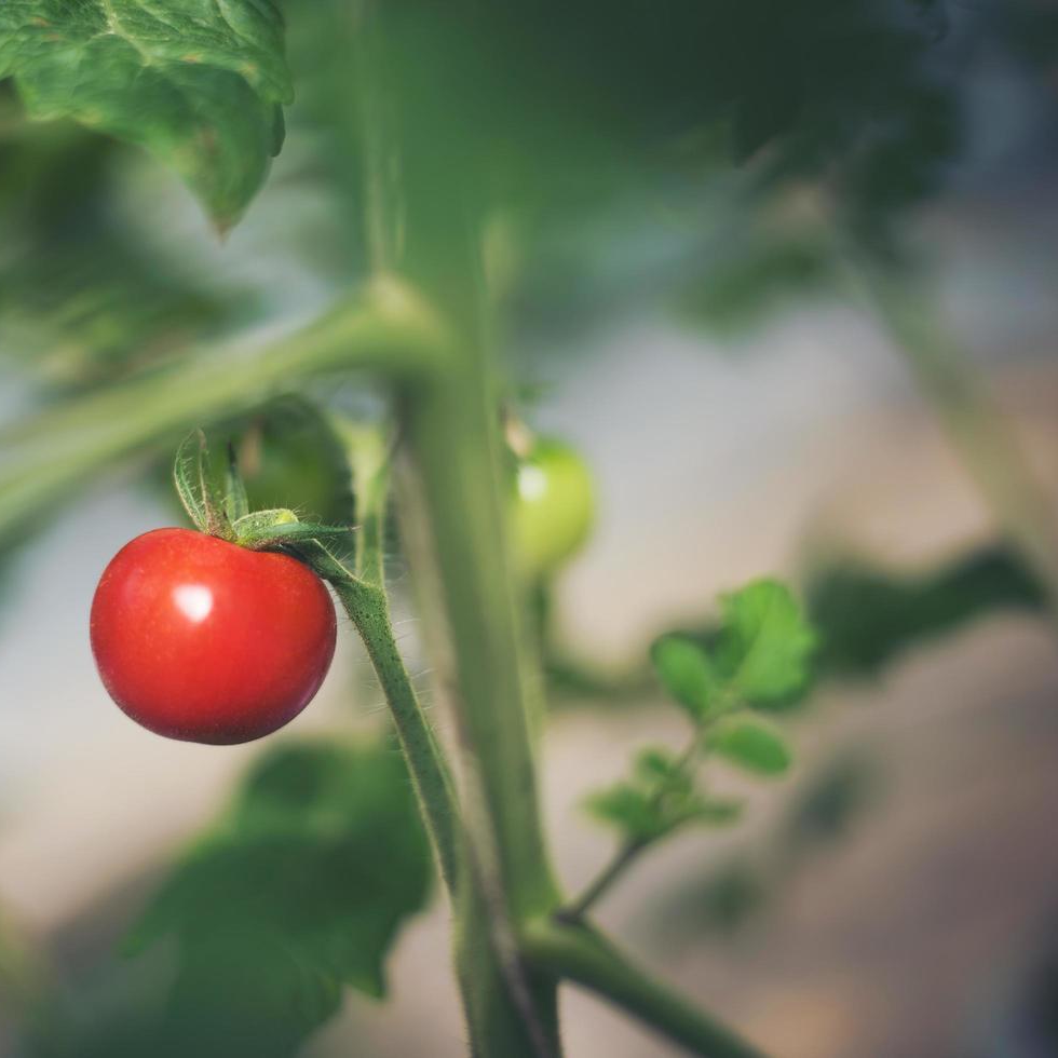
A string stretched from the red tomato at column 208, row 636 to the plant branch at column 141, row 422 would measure 2.8 centimeters.
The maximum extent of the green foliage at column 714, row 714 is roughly 4.9 centimeters.
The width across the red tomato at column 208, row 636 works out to 2.9 centimeters.
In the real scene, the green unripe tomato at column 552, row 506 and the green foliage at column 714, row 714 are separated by 5.5 centimeters, point to point.
